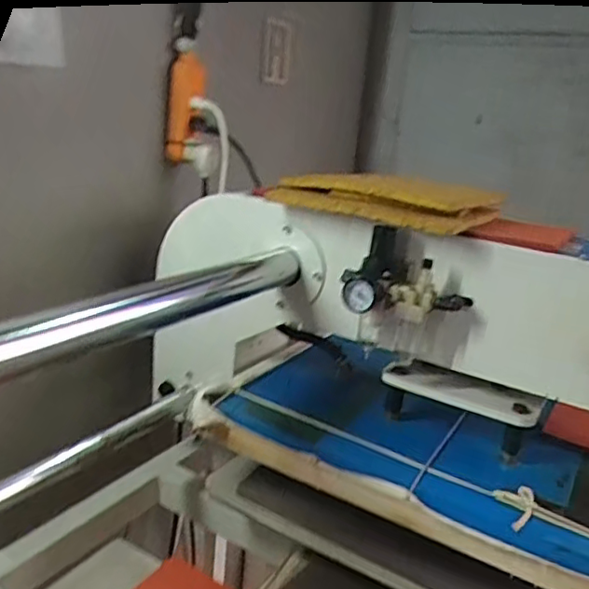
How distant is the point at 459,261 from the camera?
2.181 feet

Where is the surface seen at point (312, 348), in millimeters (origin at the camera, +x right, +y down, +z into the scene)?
(27, 79, 877)

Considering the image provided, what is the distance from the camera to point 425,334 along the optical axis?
0.689 m

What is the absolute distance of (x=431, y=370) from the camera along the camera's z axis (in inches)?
28.85

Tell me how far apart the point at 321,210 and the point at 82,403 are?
0.620 metres

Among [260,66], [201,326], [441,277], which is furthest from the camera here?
[260,66]

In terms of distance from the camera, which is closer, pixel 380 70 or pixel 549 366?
pixel 549 366

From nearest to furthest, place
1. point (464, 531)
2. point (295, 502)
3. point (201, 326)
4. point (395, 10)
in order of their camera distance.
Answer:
1. point (464, 531)
2. point (295, 502)
3. point (201, 326)
4. point (395, 10)

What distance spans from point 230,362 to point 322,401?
152 mm

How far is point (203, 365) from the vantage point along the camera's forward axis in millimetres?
918

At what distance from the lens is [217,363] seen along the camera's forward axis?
2.982ft

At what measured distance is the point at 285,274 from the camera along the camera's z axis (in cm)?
79.5

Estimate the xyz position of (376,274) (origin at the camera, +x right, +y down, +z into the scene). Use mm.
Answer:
(95, -23, 692)

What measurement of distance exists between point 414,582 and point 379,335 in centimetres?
28.8

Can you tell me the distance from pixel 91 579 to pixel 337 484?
0.289 metres

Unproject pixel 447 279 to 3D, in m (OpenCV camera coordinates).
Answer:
(0.177, -0.018, 0.682)

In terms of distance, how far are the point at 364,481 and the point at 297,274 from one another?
0.283 metres

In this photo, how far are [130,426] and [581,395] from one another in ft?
1.893

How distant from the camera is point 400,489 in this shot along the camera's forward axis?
63.7 cm

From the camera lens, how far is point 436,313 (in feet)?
2.208

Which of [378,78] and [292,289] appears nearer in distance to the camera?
[292,289]

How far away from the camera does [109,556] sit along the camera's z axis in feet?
2.205

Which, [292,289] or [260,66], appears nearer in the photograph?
[292,289]
